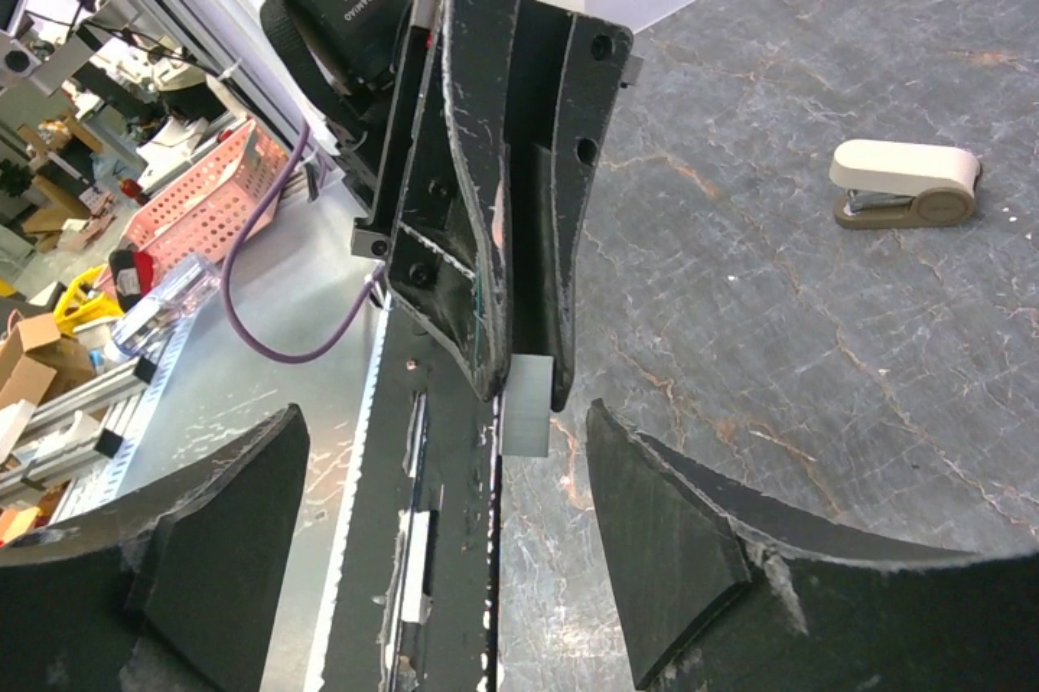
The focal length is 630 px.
<question>how long the staples in real life
Answer in m. Just the number.</question>
<answer>0.026</answer>
<question>Can you tell how far the white stapler is from the camera in m? Just the number.</question>
<answer>0.319</answer>
<question>Distance of the staples from the lens in m? Just the number.</question>
<answer>0.161</answer>
<question>Give your best guess for how wide the staples is. Answer in m. Just the number.</question>
<answer>0.012</answer>
